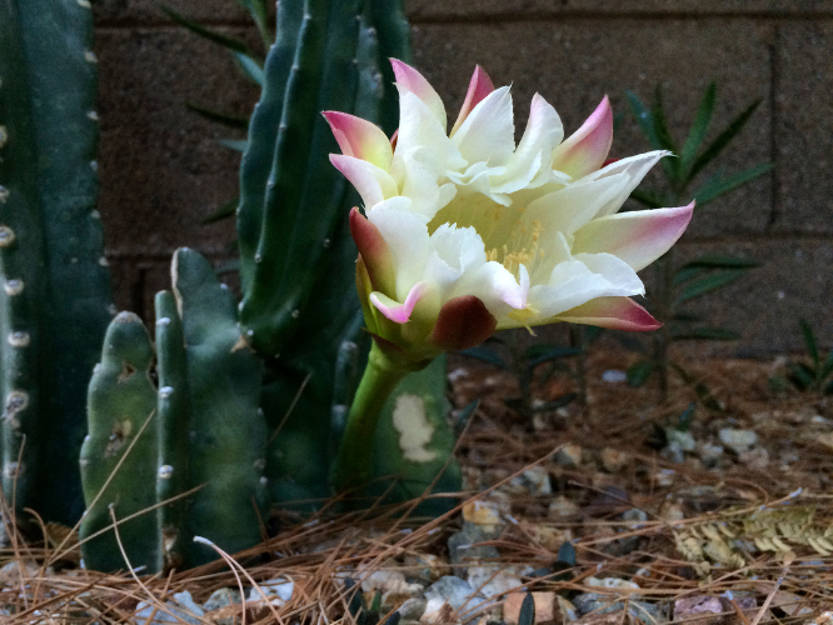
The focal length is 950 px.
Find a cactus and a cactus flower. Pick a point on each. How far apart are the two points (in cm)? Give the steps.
Cactus: pixel (185, 426), depth ≈ 40.3 cm
Cactus flower: pixel (485, 233), depth ≈ 36.0 cm
Offset across the image ≈ 14.4 cm
Depth offset = 40.3 - 36.0 = 4.3 cm
Straight-line distance = √(offset across the image² + depth offset²) = √(14.4² + 4.3²) = 15.0 cm
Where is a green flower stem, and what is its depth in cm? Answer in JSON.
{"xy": [365, 420], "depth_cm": 41.2}
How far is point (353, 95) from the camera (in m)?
0.460
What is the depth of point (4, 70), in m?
0.424
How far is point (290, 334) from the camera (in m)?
0.445
